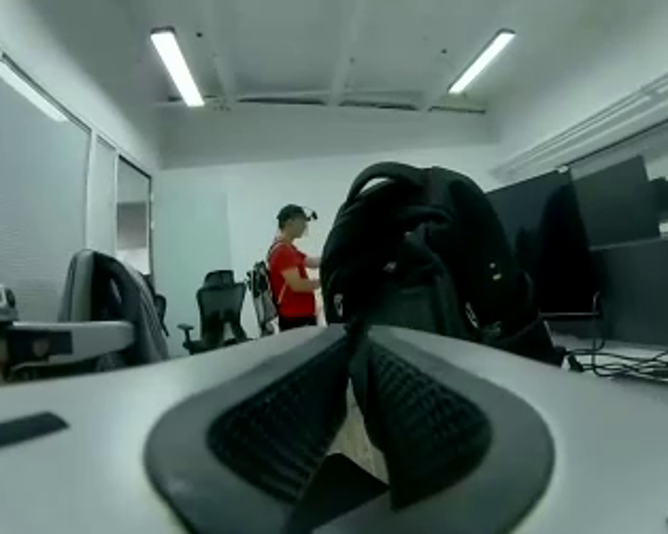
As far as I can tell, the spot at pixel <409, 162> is 416cm from the camera.
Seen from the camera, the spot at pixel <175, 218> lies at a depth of 370cm.
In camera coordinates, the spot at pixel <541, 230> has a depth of 70cm.
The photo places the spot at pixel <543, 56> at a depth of 295cm.
